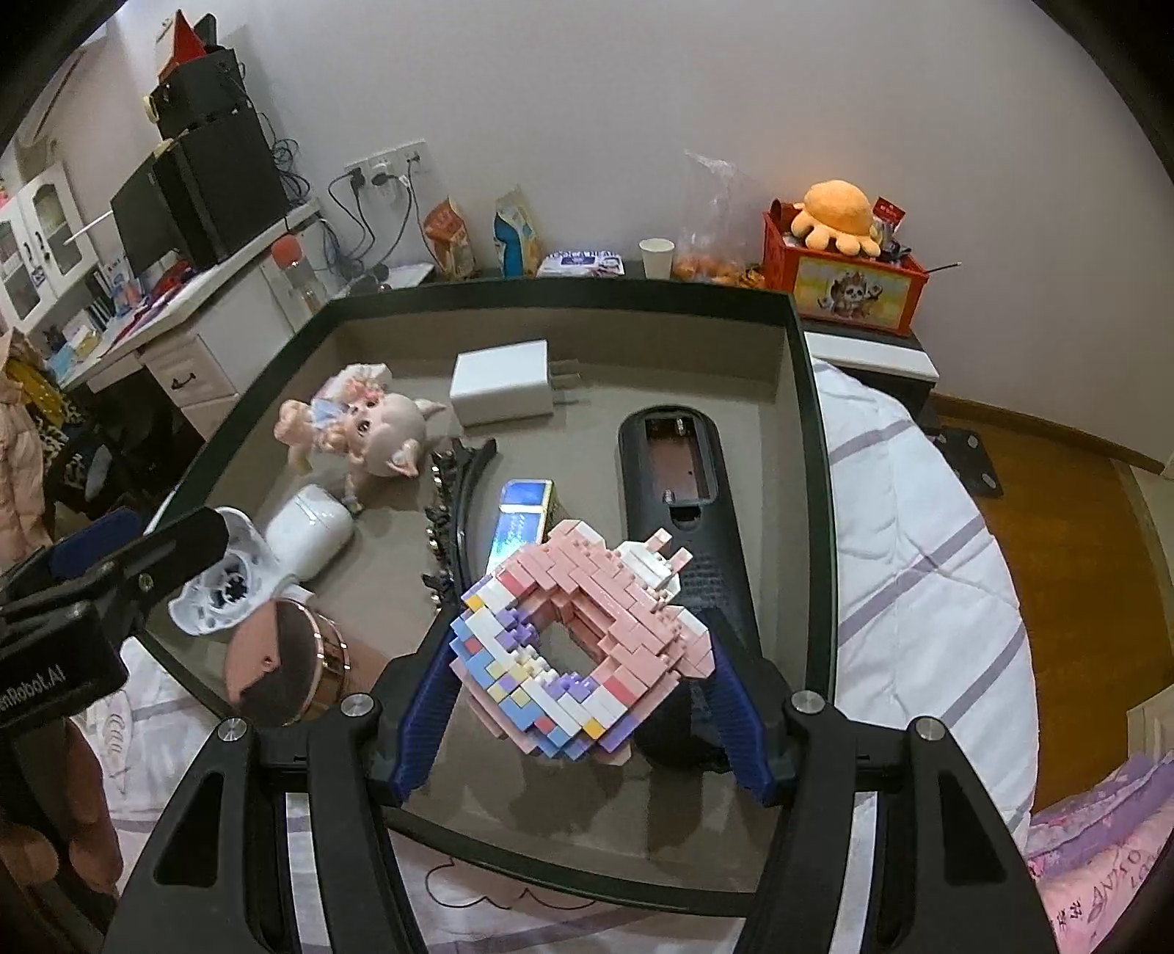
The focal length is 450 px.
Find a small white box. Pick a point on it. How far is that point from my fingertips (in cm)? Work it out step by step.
Where the fingertips would meet: at (582, 627), depth ~ 12.9 cm
Small white box: at (503, 382), depth ~ 21.3 cm
Ahead = object depth - fingertip depth = 21.3 - 12.9 = 8.4 cm
Right of the fingertips ~ -3.8 cm
Down from the fingertips ~ -9.5 cm
Straight-line distance = sqrt(ahead**2 + right**2 + down**2) = sqrt(8.4**2 + (-3.8)**2 + (-9.5)**2) = 13.2 cm
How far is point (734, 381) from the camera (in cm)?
22.1
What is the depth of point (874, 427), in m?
0.199
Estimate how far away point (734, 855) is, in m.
0.106
